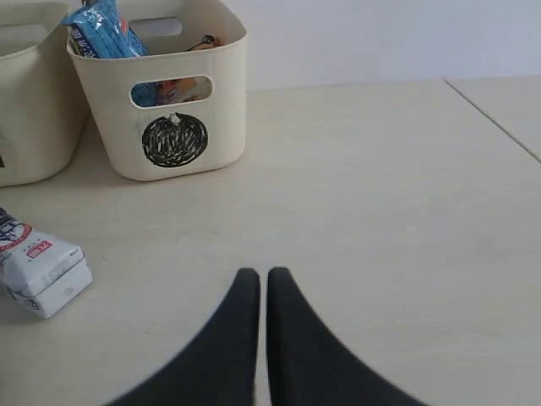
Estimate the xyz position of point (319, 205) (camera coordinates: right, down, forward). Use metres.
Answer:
(0.052, 0.021, 0.430)

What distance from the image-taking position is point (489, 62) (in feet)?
2.197

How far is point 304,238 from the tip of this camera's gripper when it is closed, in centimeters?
27.3

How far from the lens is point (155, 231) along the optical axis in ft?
1.318

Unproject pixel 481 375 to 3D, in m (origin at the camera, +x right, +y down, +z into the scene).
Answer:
(0.142, 0.127, 0.281)

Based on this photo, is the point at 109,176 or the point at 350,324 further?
the point at 109,176

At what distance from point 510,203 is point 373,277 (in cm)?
18.4

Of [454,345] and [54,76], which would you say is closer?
[454,345]

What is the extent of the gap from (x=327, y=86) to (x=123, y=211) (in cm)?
39.1

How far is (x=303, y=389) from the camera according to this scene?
0.063 metres

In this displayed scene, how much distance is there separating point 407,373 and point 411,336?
1.17 inches

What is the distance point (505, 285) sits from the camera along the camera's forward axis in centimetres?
34.2

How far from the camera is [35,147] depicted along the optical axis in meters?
0.444

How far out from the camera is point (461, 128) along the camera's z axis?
555mm

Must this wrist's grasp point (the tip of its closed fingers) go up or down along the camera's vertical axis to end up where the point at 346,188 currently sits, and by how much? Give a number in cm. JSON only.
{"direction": "up", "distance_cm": 2.9}

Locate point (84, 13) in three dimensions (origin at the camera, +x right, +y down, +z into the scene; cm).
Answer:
(-17.6, -16.3, 39.9)

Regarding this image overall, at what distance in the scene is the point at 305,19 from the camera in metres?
0.607

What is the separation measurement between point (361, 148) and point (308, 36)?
0.210 metres

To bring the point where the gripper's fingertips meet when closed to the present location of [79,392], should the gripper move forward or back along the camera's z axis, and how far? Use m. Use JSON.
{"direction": "forward", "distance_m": 0.157}

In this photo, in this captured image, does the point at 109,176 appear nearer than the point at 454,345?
No

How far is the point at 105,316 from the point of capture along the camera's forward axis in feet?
1.065

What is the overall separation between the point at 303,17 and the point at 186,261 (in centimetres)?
40.8

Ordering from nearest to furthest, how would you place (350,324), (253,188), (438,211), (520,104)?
(350,324), (438,211), (253,188), (520,104)

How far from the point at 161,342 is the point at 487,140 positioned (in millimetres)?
447

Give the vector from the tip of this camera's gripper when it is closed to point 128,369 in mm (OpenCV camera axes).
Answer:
(-96, 95, 170)

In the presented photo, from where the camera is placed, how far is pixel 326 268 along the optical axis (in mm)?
360

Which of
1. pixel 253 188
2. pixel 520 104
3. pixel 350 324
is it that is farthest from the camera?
pixel 520 104
